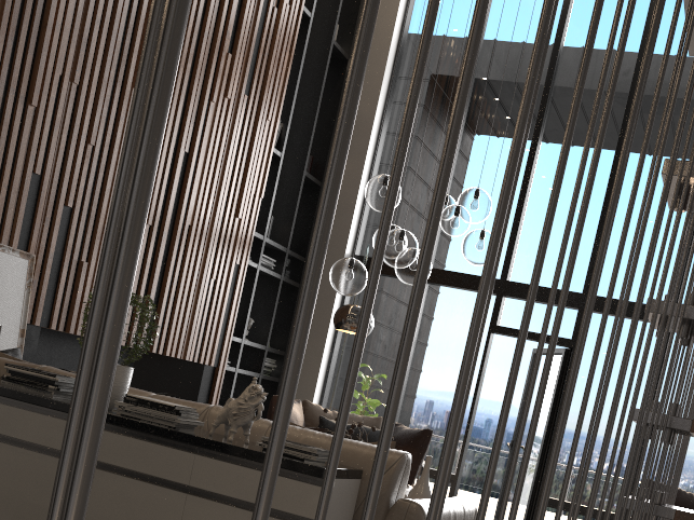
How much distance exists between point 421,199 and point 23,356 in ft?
16.5

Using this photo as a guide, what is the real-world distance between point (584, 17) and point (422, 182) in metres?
2.27

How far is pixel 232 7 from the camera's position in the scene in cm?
831

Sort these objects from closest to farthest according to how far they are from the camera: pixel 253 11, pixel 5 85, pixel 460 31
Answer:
pixel 5 85 < pixel 253 11 < pixel 460 31

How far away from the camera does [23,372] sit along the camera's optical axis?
4.35 m

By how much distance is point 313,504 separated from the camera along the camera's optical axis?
3.56m

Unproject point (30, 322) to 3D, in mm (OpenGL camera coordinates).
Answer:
(-2129, -428, -6572)

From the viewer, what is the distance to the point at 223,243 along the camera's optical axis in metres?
8.63

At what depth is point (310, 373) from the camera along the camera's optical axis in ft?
33.3

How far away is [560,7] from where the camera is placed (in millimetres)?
10271

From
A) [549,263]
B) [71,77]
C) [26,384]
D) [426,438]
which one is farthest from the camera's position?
[549,263]

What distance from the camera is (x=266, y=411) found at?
33.5 ft

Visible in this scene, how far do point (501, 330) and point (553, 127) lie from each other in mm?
2121

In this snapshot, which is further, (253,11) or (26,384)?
(253,11)

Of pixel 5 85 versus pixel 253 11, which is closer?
pixel 5 85

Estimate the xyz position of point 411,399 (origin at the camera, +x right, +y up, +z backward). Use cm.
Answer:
(68, -145, -994)

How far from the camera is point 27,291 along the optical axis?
6.44 meters

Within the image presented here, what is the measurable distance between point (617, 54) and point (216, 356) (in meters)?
8.10

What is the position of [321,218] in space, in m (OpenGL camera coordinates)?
(-0.01, 0.02, -0.38)

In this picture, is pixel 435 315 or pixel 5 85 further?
pixel 435 315

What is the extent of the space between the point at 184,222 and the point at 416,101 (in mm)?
7615

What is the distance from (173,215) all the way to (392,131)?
3508 mm

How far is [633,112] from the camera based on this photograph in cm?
95
